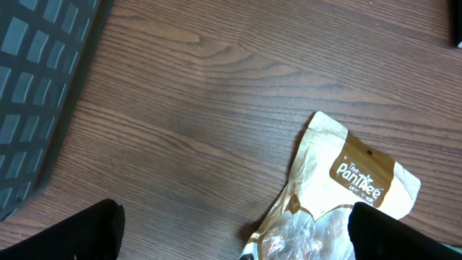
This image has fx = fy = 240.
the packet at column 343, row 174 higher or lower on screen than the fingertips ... higher
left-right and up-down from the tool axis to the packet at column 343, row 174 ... right: 124 mm / down: 85 mm
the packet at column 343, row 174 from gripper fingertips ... 206 mm
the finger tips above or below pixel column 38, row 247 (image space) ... above
